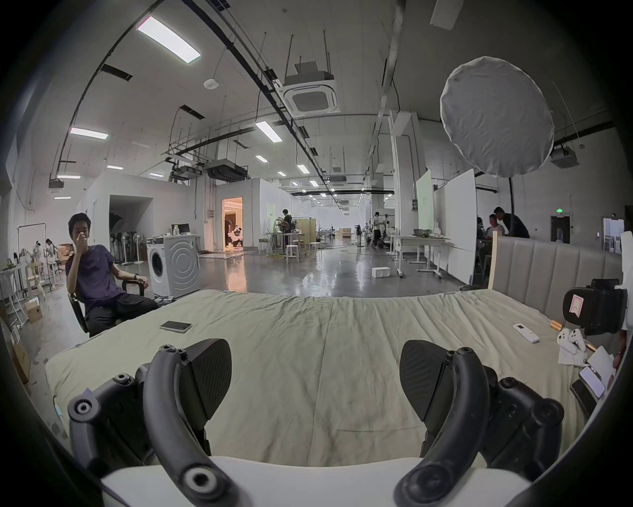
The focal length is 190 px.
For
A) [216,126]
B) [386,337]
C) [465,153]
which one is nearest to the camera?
[386,337]

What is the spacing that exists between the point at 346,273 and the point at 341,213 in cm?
411.6

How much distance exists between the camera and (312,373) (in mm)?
434

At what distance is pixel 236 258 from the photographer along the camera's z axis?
5.67m

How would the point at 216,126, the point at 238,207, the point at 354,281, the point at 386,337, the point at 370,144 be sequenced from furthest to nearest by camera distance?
the point at 238,207
the point at 370,144
the point at 216,126
the point at 354,281
the point at 386,337

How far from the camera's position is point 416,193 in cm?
527.4

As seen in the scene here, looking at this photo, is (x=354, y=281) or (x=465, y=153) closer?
(x=465, y=153)

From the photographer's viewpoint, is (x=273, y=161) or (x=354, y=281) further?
(x=273, y=161)

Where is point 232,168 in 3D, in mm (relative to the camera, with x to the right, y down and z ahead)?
(-3118, -3179, 6068)

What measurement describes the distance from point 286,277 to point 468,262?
10.364 feet

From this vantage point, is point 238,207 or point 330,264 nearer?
point 330,264

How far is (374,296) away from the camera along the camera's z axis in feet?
7.74

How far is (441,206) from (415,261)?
1.69m

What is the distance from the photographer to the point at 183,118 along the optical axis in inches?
171.62

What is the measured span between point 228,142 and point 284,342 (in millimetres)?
7860

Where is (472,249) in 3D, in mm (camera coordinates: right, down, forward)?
(2277, -76, 2126)

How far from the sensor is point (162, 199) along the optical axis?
5.20m

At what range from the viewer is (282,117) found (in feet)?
11.94

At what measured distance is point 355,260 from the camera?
192.96 inches

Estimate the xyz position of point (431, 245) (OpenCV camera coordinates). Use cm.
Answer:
(211.1, -16.9, 305.2)

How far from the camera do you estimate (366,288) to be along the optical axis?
2715 mm

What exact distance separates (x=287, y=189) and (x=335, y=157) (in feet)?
8.23

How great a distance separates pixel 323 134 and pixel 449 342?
25.167ft
